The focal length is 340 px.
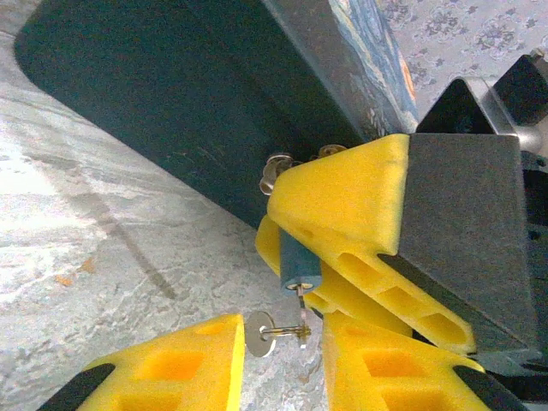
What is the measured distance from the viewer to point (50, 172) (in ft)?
0.322

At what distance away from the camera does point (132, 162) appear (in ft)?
0.402

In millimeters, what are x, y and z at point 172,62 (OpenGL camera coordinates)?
(-27, 39, -90)

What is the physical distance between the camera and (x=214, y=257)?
0.145 meters

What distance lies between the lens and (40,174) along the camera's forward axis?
0.096 m

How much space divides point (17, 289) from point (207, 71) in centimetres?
7.5

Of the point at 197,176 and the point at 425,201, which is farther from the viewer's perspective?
the point at 197,176

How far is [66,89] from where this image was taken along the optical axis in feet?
0.331

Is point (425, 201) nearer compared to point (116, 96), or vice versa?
point (425, 201)

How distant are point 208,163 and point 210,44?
51mm

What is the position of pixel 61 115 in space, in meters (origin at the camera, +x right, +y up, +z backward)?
(-0.067, 0.028, -0.105)

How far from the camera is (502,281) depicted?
0.066 meters

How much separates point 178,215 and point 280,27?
3.28 inches

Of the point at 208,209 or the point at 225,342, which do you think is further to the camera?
the point at 208,209

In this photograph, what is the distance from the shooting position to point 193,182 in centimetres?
14.0

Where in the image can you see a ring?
[259,335]

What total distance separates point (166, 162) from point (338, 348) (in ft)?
0.302

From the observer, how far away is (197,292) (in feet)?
0.435
